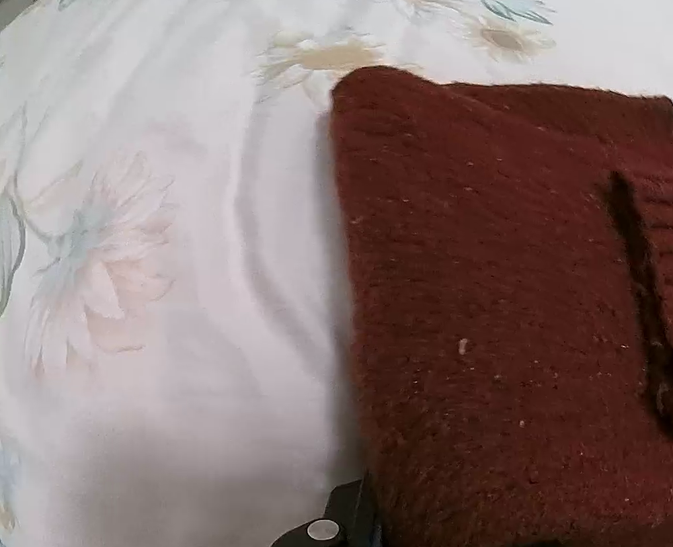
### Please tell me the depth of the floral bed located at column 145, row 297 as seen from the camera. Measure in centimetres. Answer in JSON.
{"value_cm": 13.1}

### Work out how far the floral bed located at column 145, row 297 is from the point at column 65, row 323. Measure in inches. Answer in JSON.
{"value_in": 1.5}

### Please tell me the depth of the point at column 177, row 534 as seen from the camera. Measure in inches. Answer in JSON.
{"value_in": 3.7}

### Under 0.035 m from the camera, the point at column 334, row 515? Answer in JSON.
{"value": false}

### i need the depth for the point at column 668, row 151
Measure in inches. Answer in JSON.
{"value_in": 5.9}

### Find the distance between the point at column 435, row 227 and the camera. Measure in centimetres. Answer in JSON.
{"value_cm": 11.6}

